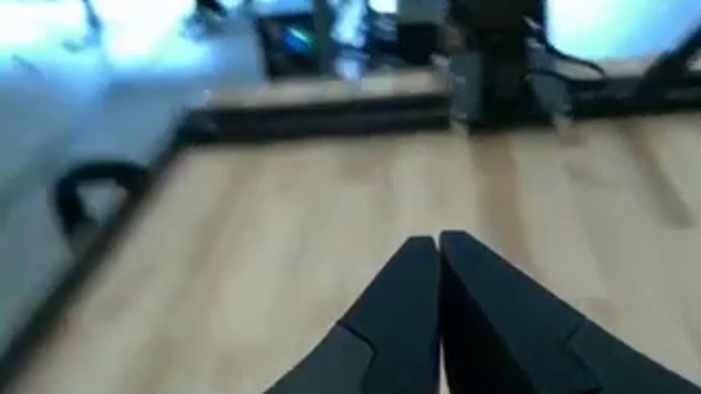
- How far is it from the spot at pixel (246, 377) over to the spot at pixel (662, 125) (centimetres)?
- About 50.2 centimeters
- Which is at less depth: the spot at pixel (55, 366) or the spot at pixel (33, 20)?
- The spot at pixel (55, 366)
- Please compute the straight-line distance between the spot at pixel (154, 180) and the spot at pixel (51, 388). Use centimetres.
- About 28.7 centimeters
